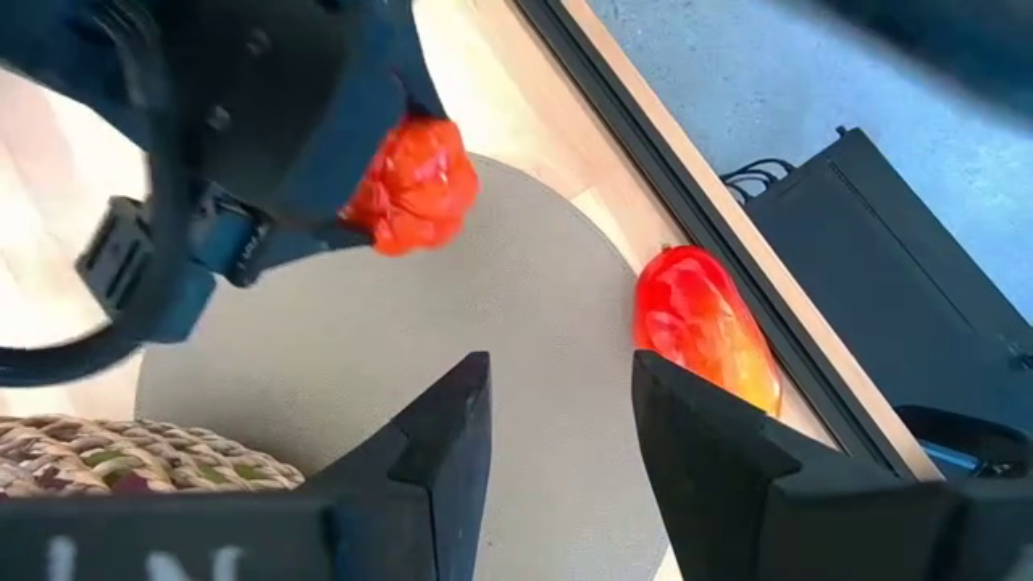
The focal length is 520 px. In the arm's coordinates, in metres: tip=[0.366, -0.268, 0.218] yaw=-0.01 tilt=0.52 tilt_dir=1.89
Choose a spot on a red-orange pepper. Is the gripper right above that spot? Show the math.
Red-orange pepper: at (701, 330)
Going straight down, the gripper lands at: (594, 363)
Error right in the image ≈ 0.056 m
Error up in the image ≈ 0.019 m
Image right, in the arm's axes = (cos(yaw), sin(yaw)) = (cos(-0.01), sin(-0.01)) = (1.000, -0.010)
Image up, in the arm's axes = (-sin(yaw), cos(yaw)) = (0.010, 1.000)
Move = error right · image right + error up · image up = 0.056 · (1.000, -0.010) + 0.019 · (0.010, 1.000) = (0.056, 0.018) m
Target = tip + move = (0.366, -0.268) + (0.056, 0.018) = (0.422, -0.250) m
Distance to move = √(0.056² + 0.018²) = 0.059 m
Lined up (within 0.02 m)? 0.059 ≥ 0.02, so no
